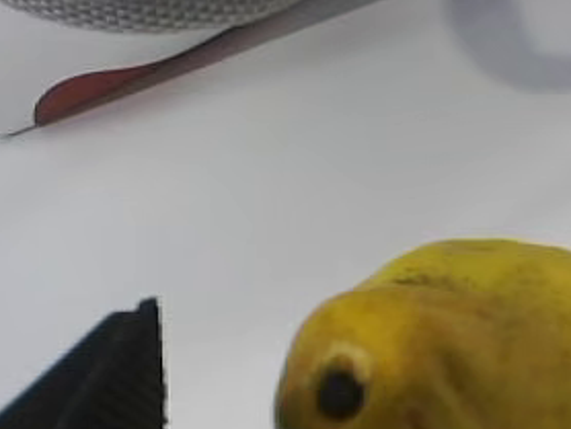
3D dist the spot at 81,157 to the spot at 413,354 (cm):
21
the spot at 81,157 z distance from camera (cm):
33
the spot at 489,185 depth (cm):
26
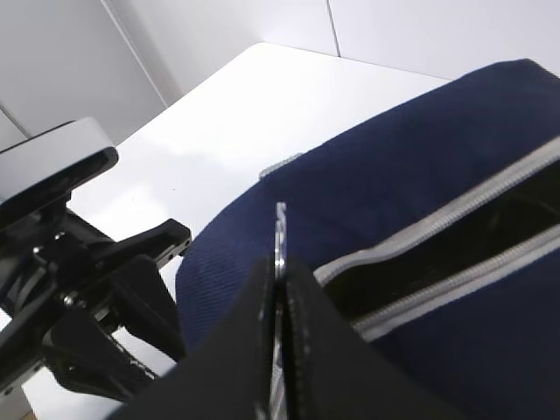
3D dist the spot at 262,309 to the spot at 16,130 (cm):
129
the spot at 412,29 z distance from camera (cm):
59
the spot at 262,309 depth (cm):
9
